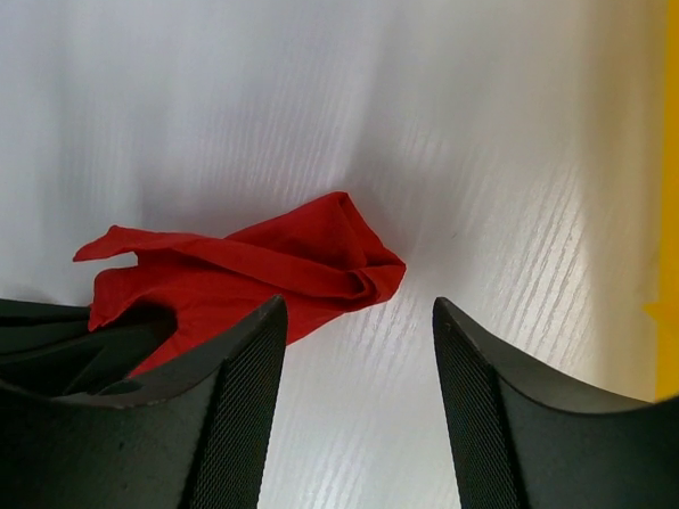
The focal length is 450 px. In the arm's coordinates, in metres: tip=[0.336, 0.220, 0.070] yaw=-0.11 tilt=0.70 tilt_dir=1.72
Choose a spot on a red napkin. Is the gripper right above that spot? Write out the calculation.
Red napkin: pixel (316, 255)
Where the gripper would land: (373, 286)
Offset right in the image ≈ -0.026 m
Offset up in the image ≈ 0.009 m
Image right, in the arm's axes = (cos(yaw), sin(yaw)) = (cos(-0.11), sin(-0.11)) = (0.994, -0.110)
Image up, in the arm's axes = (-sin(yaw), cos(yaw)) = (0.110, 0.994)
Move = offset right × image right + offset up × image up = -0.026 × (0.994, -0.110) + 0.009 × (0.110, 0.994) = (-0.025, 0.012) m
Goal = tip + move = (0.336, 0.220) + (-0.025, 0.012) = (0.311, 0.232) m
Distance to move = √((-0.025)² + 0.012²) = 0.028 m
Lined up (within 0.02 m)? 0.028 ≥ 0.02, so no
